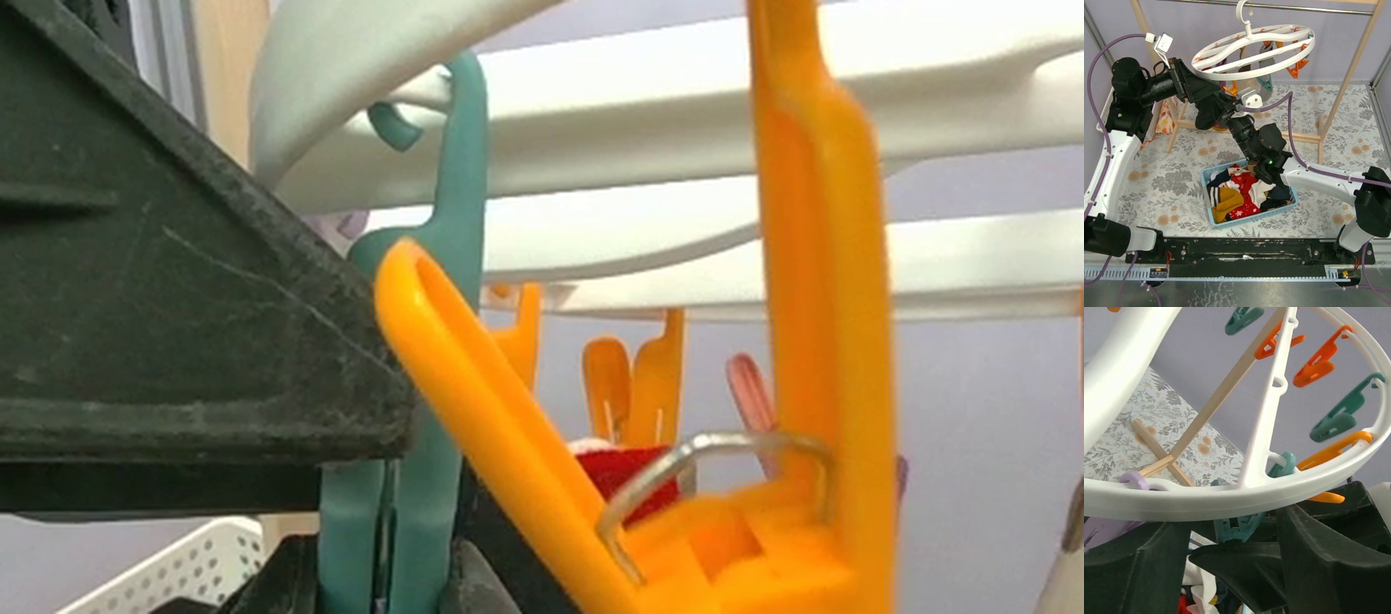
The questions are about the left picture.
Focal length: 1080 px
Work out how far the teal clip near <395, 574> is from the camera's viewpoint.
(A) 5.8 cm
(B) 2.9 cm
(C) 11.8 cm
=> C
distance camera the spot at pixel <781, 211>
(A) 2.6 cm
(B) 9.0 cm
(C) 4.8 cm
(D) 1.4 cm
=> B
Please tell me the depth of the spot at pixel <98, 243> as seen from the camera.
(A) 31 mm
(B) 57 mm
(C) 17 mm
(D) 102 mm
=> D
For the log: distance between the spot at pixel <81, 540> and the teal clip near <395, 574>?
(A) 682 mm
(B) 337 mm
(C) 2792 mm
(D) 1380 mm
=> A
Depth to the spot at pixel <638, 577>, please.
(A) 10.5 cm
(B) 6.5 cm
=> A
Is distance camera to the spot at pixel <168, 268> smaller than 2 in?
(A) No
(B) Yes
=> A
